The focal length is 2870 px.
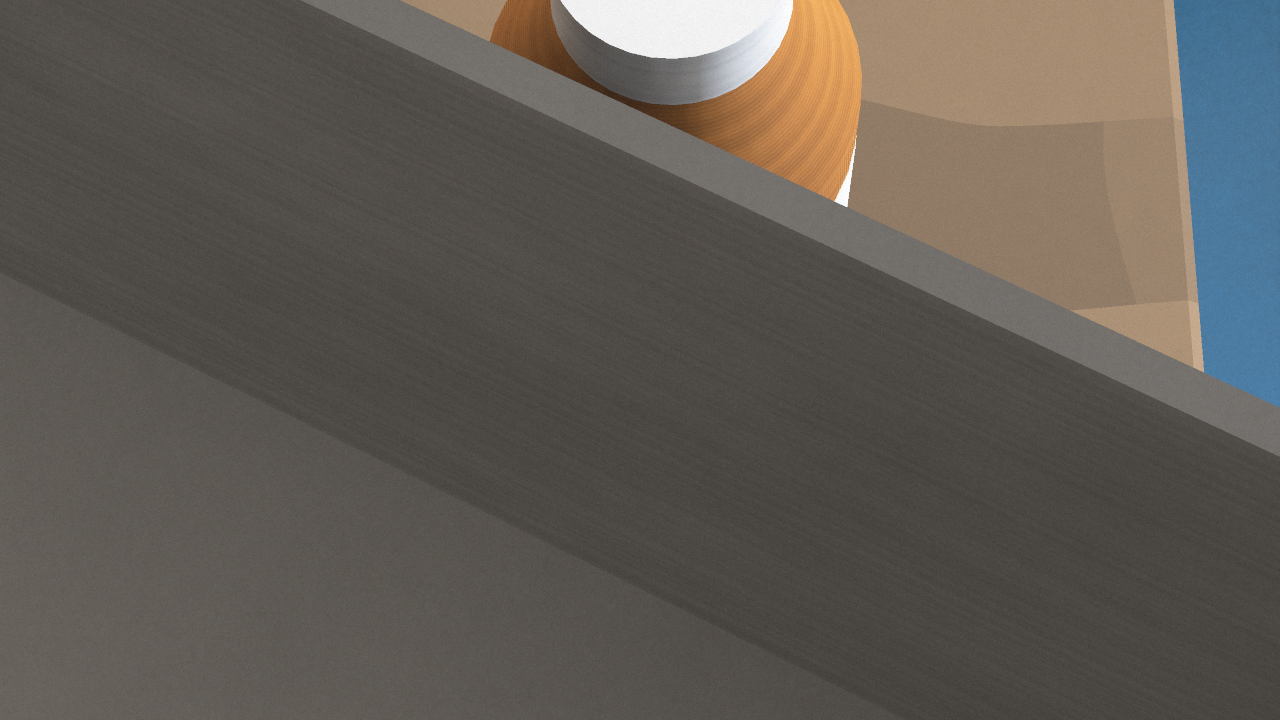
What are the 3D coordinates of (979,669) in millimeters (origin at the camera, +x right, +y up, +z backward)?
(46, -42, -386)

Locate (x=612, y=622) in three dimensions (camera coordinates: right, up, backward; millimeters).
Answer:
(-4, -40, -437)

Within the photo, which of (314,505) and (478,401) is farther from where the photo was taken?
(314,505)

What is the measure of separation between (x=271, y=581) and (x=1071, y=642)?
0.139m

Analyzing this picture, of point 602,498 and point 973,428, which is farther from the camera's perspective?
point 602,498

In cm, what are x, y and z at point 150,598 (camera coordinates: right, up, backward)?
(-7.5, -3.7, -43.9)

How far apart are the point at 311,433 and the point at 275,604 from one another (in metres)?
0.028

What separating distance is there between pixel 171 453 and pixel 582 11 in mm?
139

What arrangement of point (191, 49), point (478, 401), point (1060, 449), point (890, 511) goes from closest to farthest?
point (1060, 449)
point (191, 49)
point (890, 511)
point (478, 401)

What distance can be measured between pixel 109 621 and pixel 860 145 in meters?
0.141

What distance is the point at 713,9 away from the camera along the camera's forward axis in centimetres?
33.8

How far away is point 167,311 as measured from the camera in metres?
0.427

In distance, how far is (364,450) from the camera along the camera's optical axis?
17.53 inches

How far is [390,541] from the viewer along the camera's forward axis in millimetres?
442

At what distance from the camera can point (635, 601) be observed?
438 mm

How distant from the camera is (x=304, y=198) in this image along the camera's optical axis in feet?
1.131

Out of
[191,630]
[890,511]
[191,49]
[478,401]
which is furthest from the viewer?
[191,630]

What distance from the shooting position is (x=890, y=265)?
277mm

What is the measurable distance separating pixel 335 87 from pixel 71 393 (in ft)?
0.525

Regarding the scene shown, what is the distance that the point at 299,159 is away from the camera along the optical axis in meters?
0.332

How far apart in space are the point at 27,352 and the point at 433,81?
0.598ft

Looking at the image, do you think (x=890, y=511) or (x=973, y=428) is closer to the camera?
(x=973, y=428)

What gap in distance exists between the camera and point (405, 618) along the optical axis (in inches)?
17.22
